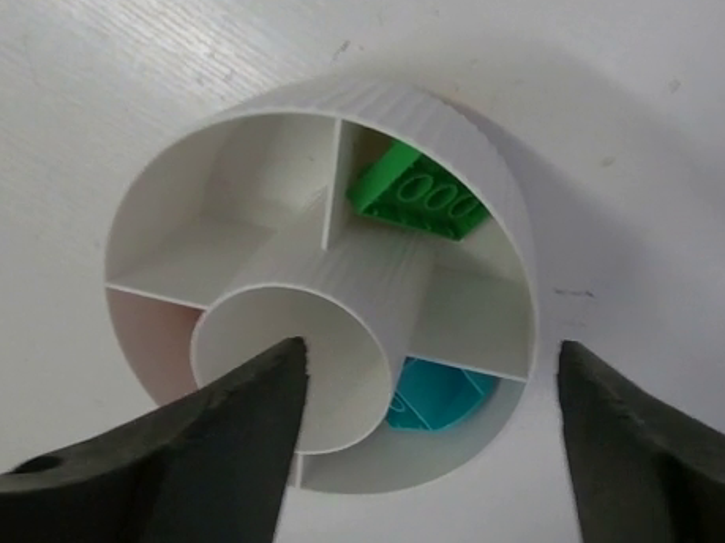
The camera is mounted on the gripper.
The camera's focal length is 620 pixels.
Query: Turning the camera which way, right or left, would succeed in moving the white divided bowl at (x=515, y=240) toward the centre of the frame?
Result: right
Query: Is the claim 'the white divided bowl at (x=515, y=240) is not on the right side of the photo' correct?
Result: no
